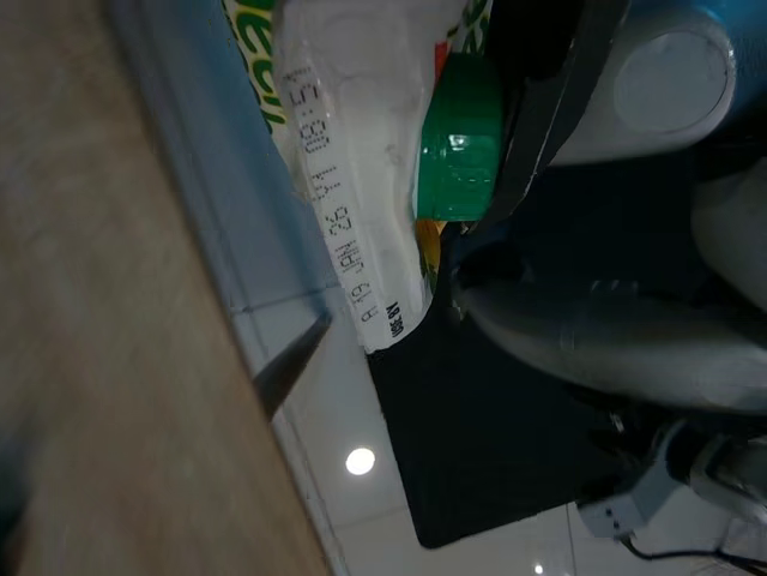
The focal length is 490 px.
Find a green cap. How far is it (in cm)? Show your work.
Pixel: (461, 132)
Opposite edges: (421, 133), (501, 142)
Size in the image = √((501 - 421)² + (142 - 133)²) = 81 px
Physical size ≈ 1.2 cm
Distance = focal length · physical size / size in the image = 490 · 1.2 / 81 = 7.3 cm
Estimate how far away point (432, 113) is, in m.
0.07
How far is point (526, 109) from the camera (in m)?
0.07
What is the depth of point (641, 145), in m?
0.28
